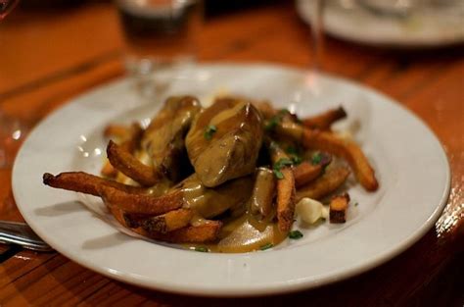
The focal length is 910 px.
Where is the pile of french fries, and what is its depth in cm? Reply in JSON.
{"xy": [281, 173], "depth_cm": 56.7}
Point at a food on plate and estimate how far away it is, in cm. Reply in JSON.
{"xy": [222, 173], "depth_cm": 54.5}
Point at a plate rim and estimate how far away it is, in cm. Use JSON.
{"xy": [255, 288], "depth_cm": 48.4}
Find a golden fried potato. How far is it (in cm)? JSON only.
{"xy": [176, 234], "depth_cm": 54.0}
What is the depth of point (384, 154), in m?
0.634
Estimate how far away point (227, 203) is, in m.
0.557
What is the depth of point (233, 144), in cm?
54.8
